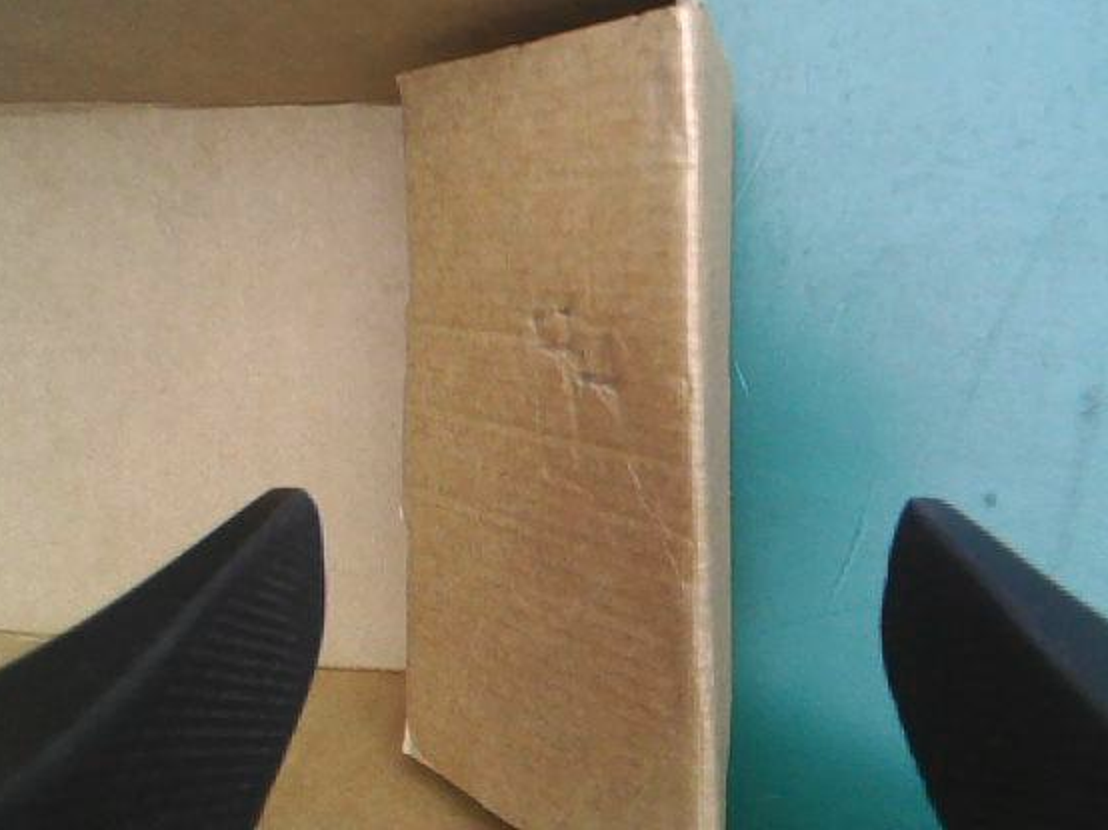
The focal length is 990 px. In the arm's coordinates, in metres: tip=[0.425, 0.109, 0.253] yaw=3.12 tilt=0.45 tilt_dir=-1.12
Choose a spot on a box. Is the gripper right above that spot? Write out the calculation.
Box: at (297, 289)
Spot straight below the gripper: (719, 432)
Gap right in the image: about -0.129 m
Gap up in the image: about 0.039 m
Image right, in the arm's axes = (cos(yaw), sin(yaw)) = (cos(3.12), sin(3.12)) = (-1.000, 0.022)
Image up, in the arm's axes = (-sin(yaw), cos(yaw)) = (-0.022, -1.000)
Move = gap right * image right + gap up * image up = -0.129 * (-1.000, 0.022) + 0.039 * (-0.022, -1.000) = (0.128, -0.042) m
New position = tip + move = (0.425, 0.109) + (0.128, -0.042) = (0.553, 0.067) m
Distance to move = sqrt(0.128^2 + (-0.042)^2) = 0.135 m
Lined up (within 0.02 m)? 0.135 >= 0.02, so no
